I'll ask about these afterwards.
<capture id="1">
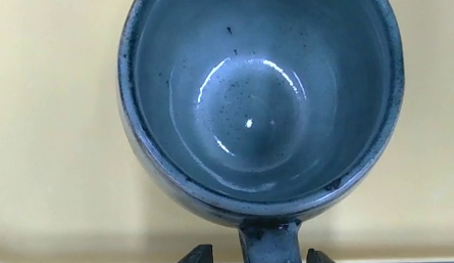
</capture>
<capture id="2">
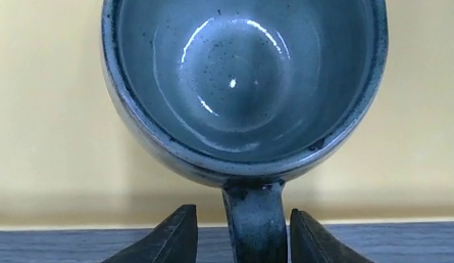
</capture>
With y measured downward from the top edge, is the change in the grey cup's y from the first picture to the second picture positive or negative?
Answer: Negative
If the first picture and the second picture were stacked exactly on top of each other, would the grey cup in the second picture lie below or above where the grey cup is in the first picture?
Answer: Above
